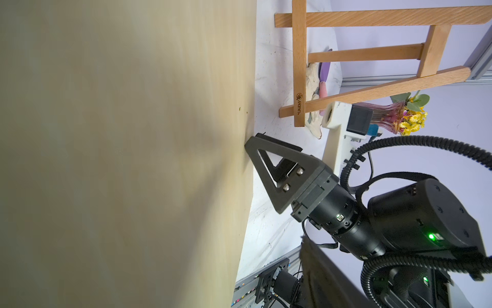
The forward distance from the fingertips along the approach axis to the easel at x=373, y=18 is 10.3 inches.
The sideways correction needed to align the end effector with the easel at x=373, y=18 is 8.0 inches right.
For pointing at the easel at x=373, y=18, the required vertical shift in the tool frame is up.
